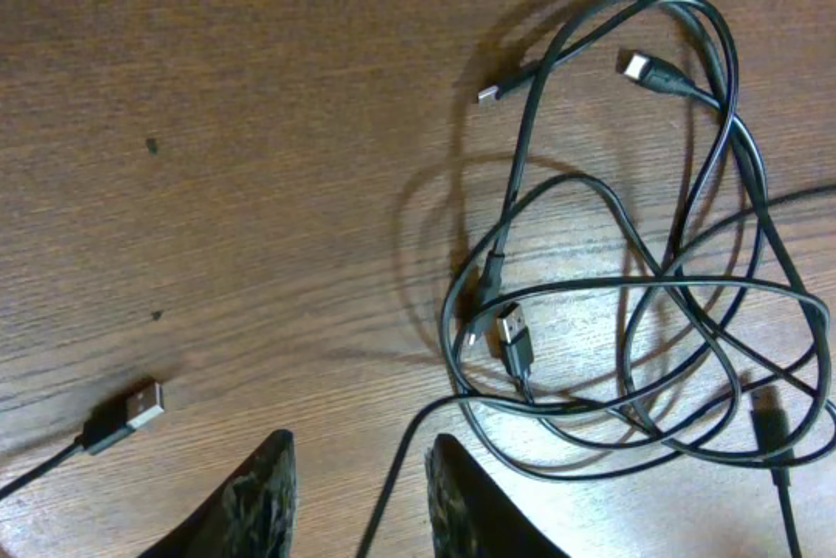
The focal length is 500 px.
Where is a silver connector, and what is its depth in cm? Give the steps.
Location: (146, 405)
Edges: (127, 417), (161, 394)
Size in the image = √((161 − 127)² + (417 − 394)²) = 41 px
Physical size ≈ 1.4 cm
Distance from the camera = focal length × physical size ÷ size in the image = 500 × 1.4 ÷ 41 = 17.1 cm
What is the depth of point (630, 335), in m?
0.232
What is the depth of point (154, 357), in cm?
17.9
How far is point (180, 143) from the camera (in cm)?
15.8
